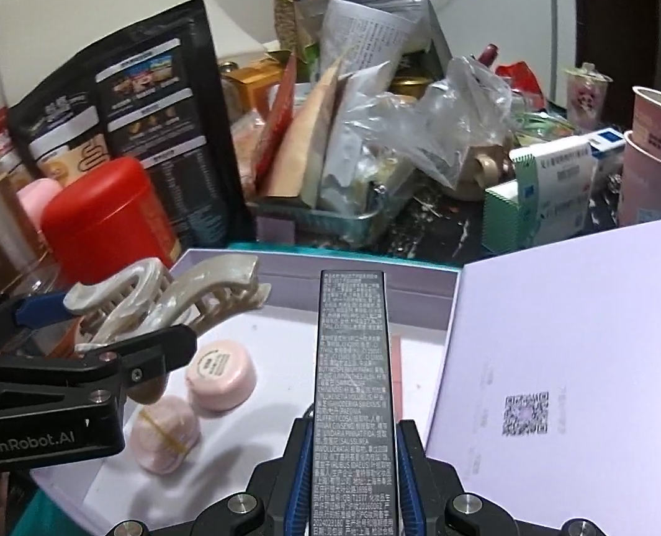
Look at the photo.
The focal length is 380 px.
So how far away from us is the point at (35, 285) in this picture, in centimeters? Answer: about 22.3 cm
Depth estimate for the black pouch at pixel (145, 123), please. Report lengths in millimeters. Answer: about 314 mm
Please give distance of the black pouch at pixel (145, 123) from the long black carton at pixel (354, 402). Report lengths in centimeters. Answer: about 32.8 cm
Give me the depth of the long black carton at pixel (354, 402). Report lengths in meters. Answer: about 0.112 m
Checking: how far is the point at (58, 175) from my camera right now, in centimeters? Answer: about 30.2 cm
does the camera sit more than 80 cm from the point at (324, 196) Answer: no
